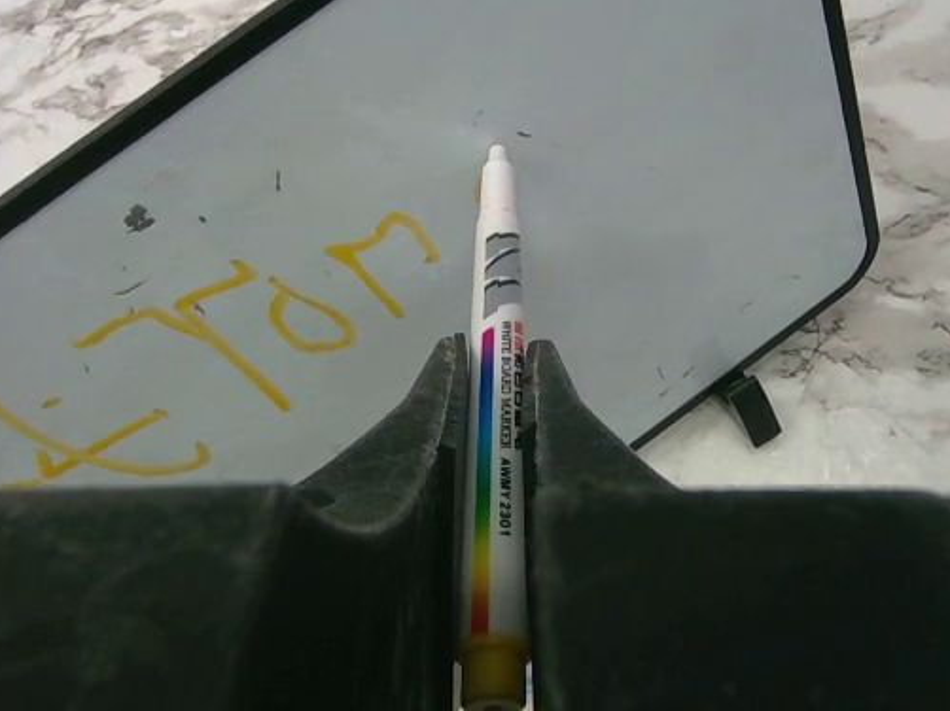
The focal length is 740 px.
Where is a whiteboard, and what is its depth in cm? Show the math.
Position in the image: (231, 280)
Opposite edges: (14, 193), (852, 93)
Size in the image = sqrt((852 - 14)^2 + (193 - 93)^2) = 844 px
Actual size: about 21.9 cm
Depth = focal length * actual size / size in the image = 740 * 21.9 / 844 = 19.2 cm
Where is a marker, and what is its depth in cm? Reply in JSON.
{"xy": [491, 558], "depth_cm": 9.6}
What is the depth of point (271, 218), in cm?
17.2
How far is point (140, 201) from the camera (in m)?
0.158
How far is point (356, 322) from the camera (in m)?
0.198
